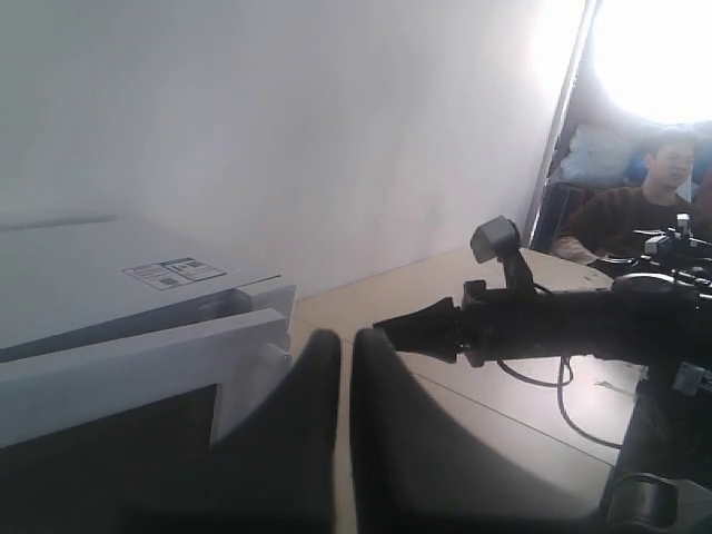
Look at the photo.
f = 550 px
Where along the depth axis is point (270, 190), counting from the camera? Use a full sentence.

Relative to the camera, point (270, 190) sits at a depth of 103.3 cm.

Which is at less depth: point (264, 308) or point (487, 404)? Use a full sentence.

For point (264, 308) versus point (487, 404), closer to the camera is point (264, 308).

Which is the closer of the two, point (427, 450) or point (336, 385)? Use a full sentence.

Of point (427, 450) and point (336, 385), the camera is closer to point (427, 450).

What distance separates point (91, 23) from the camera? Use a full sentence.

Point (91, 23) lies at roughly 66.9 cm from the camera.

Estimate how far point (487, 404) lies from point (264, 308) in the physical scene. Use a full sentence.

The 3D distance between point (264, 308) and point (487, 404) comes to 52.4 cm.

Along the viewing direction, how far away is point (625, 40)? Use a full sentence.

From the lens, point (625, 40) is about 311.5 cm away.

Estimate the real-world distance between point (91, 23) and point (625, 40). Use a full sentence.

The actual distance between point (91, 23) and point (625, 40) is close to 318.7 cm.

